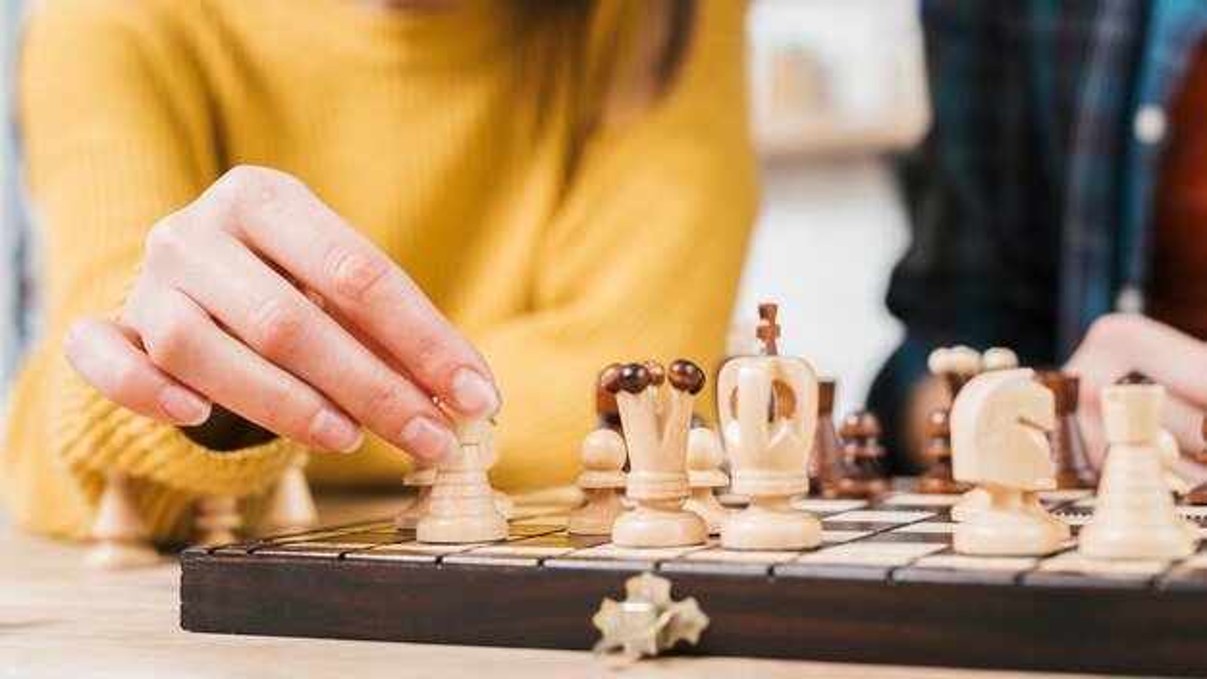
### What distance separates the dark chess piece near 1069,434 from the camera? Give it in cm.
76.7 centimetres.

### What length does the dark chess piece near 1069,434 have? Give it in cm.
4.4 centimetres.

